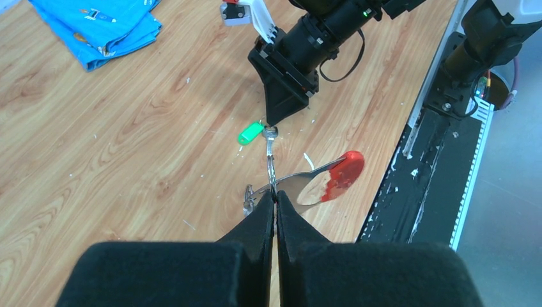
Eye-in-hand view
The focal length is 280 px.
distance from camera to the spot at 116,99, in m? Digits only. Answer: 0.437
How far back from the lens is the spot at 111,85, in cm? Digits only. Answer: 44.6
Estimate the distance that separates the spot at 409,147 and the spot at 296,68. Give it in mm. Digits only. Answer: 241
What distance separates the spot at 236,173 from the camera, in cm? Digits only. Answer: 40.9
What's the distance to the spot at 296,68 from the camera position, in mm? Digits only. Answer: 343
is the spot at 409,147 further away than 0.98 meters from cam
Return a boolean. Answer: false
